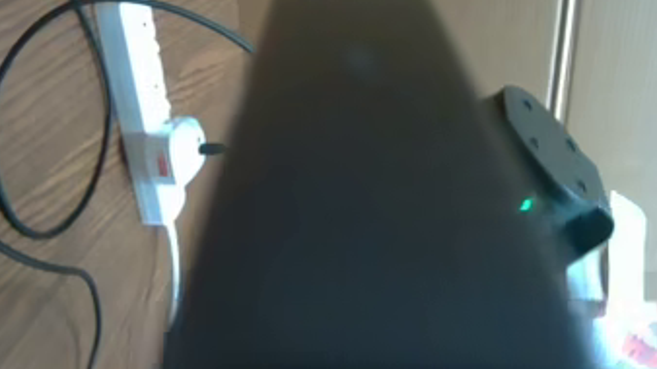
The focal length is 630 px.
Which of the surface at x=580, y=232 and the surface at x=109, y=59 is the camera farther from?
surface at x=109, y=59
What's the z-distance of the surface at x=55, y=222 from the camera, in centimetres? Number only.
43.5
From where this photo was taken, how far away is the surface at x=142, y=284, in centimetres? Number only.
56.8
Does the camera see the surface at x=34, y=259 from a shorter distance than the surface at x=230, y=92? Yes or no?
yes
